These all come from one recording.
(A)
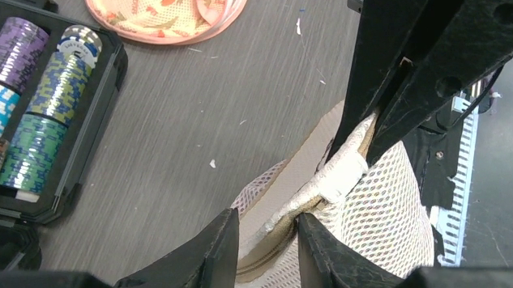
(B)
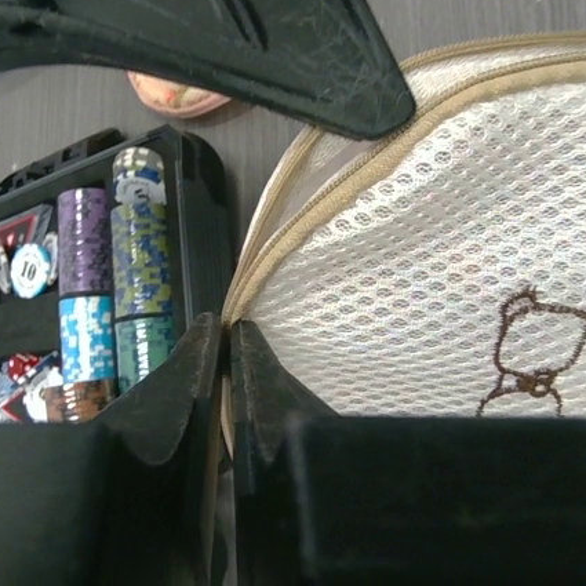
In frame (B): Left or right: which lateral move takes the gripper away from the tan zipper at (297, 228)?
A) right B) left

B

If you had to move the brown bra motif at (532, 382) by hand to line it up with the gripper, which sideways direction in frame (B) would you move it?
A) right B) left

B

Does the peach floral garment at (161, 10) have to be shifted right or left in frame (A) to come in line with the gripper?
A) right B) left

A

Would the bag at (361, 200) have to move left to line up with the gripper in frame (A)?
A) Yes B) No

A

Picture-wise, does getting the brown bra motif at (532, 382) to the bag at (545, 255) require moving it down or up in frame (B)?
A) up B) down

A

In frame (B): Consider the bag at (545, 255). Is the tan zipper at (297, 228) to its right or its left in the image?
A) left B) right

A

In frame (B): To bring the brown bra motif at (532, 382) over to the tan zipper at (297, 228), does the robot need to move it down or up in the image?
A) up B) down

A

